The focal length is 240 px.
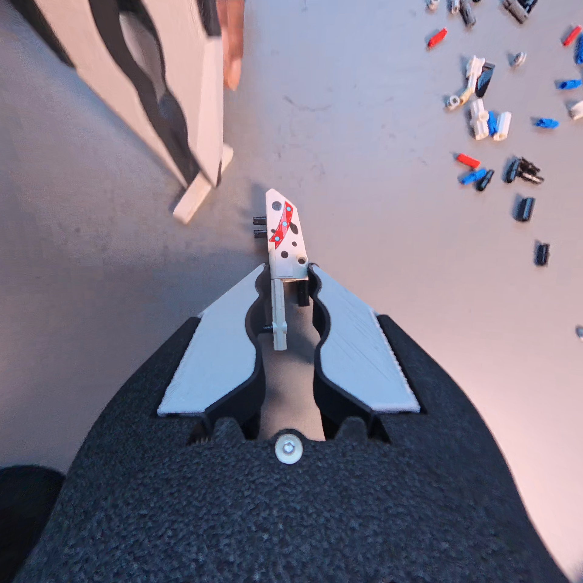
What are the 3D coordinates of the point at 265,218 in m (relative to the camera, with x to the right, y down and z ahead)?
(-0.016, -0.044, 0.148)

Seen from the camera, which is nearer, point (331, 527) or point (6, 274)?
point (331, 527)

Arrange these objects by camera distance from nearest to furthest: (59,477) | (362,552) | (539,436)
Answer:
(362,552) → (59,477) → (539,436)

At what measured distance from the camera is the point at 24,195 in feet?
0.478

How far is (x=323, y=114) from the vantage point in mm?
166

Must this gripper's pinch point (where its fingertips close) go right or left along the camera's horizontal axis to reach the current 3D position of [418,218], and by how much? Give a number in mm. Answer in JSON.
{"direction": "right", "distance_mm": 86}

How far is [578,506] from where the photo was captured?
16.0 centimetres

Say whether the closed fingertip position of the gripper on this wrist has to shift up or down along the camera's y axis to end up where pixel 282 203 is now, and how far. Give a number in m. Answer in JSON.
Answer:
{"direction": "up", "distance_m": 0.038}

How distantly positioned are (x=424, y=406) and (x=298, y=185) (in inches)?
5.61

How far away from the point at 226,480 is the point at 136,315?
0.130 m

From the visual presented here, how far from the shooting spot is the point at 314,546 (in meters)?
0.040

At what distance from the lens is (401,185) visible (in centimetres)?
16.7

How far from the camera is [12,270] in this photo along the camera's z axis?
0.142 m

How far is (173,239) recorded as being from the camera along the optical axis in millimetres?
152

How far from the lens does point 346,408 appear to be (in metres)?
0.068

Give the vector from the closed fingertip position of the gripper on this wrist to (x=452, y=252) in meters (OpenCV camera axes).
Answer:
(0.110, -0.012, 0.014)

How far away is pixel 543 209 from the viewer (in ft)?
0.571

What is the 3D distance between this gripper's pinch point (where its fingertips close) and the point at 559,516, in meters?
0.237

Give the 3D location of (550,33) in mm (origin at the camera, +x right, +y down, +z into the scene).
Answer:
(196, -195, 185)

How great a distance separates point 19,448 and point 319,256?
20.3 cm

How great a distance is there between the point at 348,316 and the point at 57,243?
0.173 m

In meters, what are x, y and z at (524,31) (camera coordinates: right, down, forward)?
(0.175, -0.195, 0.183)

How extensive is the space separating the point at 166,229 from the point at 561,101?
0.977ft

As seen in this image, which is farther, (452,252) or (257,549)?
(452,252)

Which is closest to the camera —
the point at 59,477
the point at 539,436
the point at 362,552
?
the point at 362,552

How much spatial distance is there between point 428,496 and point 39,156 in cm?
23.8
